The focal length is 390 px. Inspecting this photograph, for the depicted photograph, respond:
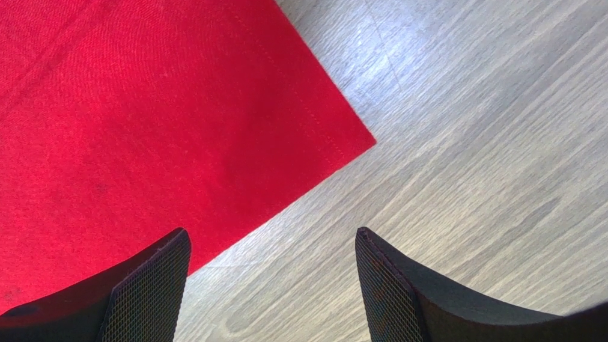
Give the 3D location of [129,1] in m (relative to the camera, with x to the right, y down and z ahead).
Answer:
(-0.067, -0.065, 0.149)

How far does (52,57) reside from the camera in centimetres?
15.4

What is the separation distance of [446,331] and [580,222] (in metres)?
0.203

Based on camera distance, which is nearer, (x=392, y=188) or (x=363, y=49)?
(x=363, y=49)

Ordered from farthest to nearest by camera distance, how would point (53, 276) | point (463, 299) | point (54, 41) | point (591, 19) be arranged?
1. point (53, 276)
2. point (591, 19)
3. point (54, 41)
4. point (463, 299)

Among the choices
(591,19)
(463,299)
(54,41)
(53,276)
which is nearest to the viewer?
(463,299)

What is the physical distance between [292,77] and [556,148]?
0.448ft

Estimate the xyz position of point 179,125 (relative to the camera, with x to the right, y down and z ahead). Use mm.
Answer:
(-56, -20, 173)

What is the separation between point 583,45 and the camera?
0.584 feet

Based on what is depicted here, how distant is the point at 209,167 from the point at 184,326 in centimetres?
10.7

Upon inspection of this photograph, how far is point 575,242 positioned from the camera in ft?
0.752

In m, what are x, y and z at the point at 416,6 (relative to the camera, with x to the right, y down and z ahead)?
(0.045, -0.066, 0.163)

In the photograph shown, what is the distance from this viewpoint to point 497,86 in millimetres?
182

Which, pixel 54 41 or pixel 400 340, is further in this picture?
pixel 54 41

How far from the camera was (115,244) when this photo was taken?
195 millimetres

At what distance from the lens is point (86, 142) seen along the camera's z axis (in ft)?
0.561

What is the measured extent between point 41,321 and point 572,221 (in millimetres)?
250

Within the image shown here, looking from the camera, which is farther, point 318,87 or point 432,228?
point 432,228

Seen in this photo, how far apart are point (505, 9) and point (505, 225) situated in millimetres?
112

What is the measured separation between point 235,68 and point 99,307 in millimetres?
114

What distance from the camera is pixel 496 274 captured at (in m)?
0.234

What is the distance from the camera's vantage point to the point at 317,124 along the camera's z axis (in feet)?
0.589

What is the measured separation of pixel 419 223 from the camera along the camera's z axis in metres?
0.211
